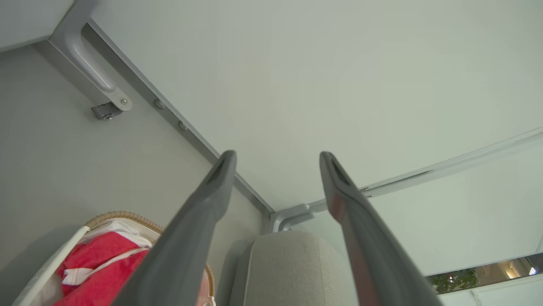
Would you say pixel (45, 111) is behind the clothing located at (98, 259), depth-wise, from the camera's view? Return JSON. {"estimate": true}
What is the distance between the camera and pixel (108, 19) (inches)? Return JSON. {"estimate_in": 19.5}
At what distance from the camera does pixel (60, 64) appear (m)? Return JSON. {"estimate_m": 0.461}
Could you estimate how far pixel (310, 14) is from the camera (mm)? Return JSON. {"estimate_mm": 471}
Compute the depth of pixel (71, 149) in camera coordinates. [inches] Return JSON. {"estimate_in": 17.1}
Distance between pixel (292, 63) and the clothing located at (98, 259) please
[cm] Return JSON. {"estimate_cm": 57.0}
